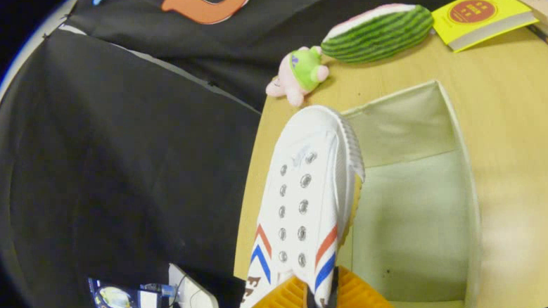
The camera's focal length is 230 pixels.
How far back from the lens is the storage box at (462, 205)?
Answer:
Approximately 23.9 centimeters.
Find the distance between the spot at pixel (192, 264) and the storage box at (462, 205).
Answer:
~121.8 centimeters
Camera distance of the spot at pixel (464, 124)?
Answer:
Looks like 28.6 centimeters.
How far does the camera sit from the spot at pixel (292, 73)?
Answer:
Estimated at 59.3 centimeters.
